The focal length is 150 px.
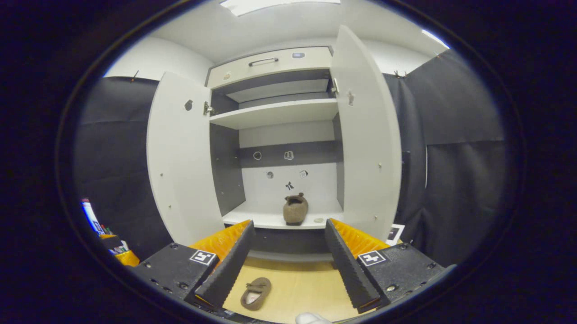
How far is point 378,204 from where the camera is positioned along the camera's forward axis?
0.633 feet

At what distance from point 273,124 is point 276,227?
0.54 metres

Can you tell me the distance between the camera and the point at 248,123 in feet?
2.02

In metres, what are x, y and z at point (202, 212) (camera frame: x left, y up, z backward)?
(0.283, -0.174, -0.388)

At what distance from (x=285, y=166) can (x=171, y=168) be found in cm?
53.5

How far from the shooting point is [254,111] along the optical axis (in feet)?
1.46

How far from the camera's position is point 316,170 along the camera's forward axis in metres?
0.71

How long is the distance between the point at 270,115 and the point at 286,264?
77.5 centimetres

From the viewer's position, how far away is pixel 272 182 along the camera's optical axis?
2.458 feet

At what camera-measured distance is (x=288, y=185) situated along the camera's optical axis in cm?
74.0

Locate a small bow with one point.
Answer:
(257, 286)

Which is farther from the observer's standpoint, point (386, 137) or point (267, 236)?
point (267, 236)

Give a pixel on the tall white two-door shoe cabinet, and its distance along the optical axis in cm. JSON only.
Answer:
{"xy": [275, 114], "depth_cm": 52.2}

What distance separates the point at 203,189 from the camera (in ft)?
1.38

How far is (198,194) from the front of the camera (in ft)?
1.27

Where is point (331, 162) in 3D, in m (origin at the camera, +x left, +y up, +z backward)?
(-0.211, 0.016, -0.697)

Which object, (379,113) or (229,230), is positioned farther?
(379,113)

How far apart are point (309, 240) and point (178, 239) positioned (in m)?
0.56

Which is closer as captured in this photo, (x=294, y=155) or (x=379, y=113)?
(x=379, y=113)
